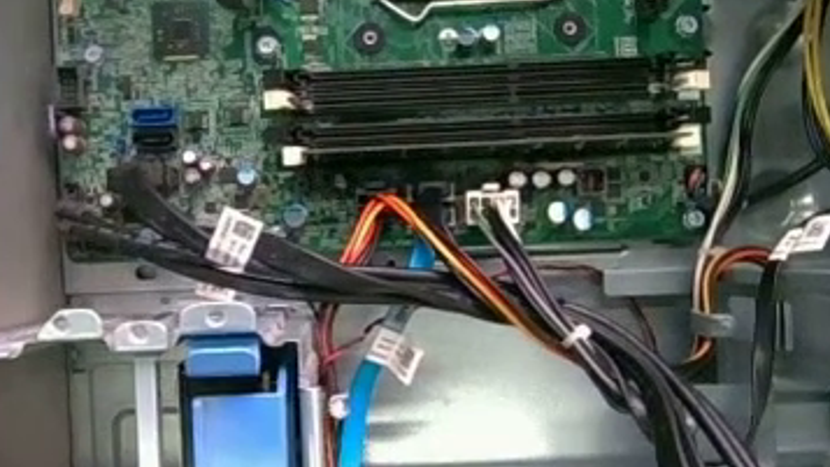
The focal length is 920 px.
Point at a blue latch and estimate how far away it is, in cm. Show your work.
Location: (240, 400)
Endpoints: (189, 421), (291, 421)
Apparent size = 291 - 189 = 102 px
Actual size ≈ 2.3 cm
Distance = focal length · actual size / apparent size = 920 · 2.3 / 102 = 20.7 cm
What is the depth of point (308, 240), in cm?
34.6
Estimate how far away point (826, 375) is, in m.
0.262
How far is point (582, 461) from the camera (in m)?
0.363
